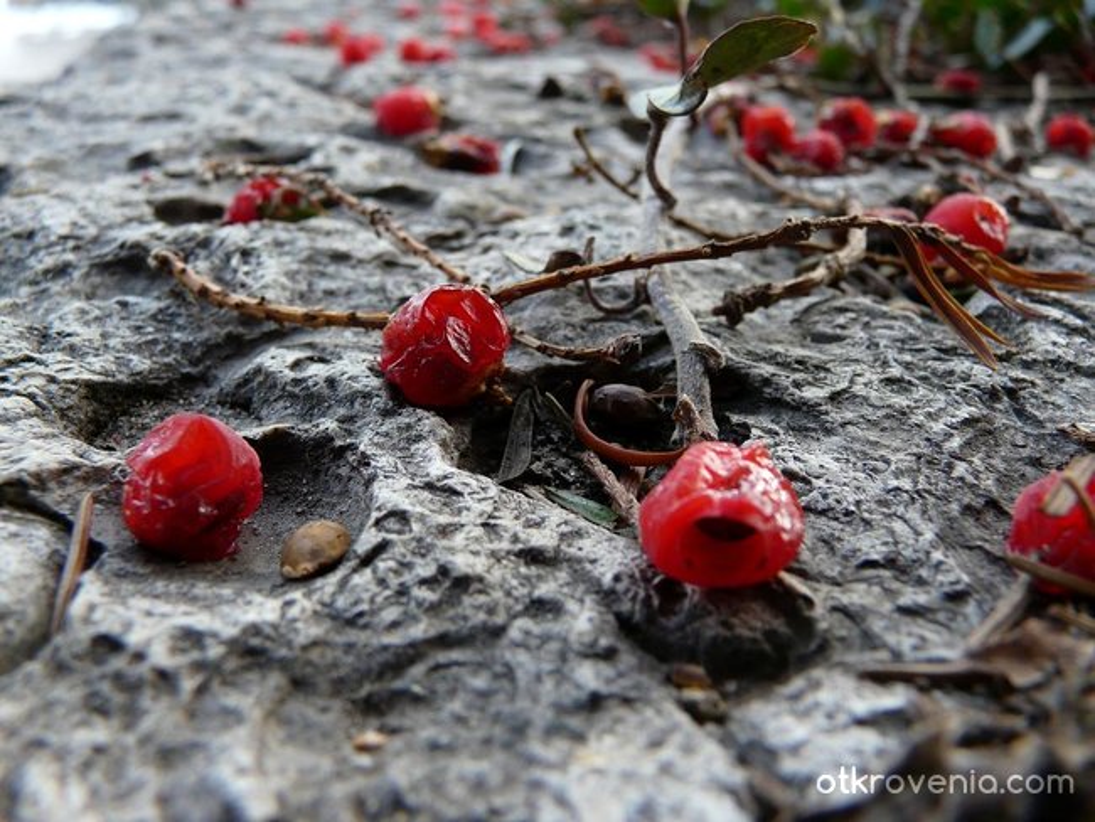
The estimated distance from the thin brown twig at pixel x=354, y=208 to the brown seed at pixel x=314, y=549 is 50mm.
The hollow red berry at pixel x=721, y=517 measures 11mm across.
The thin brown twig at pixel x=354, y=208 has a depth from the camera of 137mm.
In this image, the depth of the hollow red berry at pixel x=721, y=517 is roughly 90mm.
